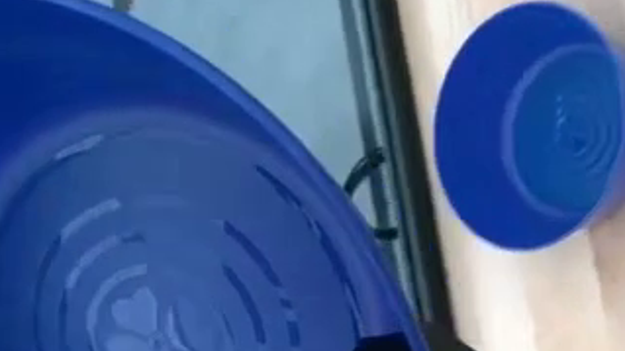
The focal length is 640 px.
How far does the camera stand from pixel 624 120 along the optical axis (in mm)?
264

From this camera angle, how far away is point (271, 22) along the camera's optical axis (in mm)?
2588

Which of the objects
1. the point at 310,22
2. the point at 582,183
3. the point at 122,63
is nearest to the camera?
the point at 122,63

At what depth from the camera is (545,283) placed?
34.7cm

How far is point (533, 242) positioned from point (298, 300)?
0.709ft

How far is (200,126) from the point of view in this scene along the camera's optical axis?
4.92 inches

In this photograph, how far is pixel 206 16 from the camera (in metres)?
3.180

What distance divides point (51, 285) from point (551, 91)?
288 mm

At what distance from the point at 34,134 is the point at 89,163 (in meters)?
0.012

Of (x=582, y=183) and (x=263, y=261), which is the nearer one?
(x=263, y=261)

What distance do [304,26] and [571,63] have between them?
2080 mm

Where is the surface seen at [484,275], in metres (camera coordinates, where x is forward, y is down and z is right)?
(0.387, 0.062, 0.108)

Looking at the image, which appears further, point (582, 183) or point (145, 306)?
point (582, 183)

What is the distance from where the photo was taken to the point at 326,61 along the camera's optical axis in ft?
7.319

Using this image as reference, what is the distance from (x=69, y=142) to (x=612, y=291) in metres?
0.279

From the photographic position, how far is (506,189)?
35.8 centimetres

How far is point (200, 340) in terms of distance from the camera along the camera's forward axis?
13.5 cm

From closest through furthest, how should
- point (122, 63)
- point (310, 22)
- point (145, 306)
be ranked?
point (122, 63), point (145, 306), point (310, 22)

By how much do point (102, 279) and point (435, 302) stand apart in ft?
1.000

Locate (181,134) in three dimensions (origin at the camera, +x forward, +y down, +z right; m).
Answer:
(0.127, -0.008, -0.026)

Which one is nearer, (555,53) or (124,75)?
(124,75)

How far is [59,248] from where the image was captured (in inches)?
5.44

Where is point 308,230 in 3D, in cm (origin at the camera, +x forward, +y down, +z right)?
(12.4, 1.1, -0.1)
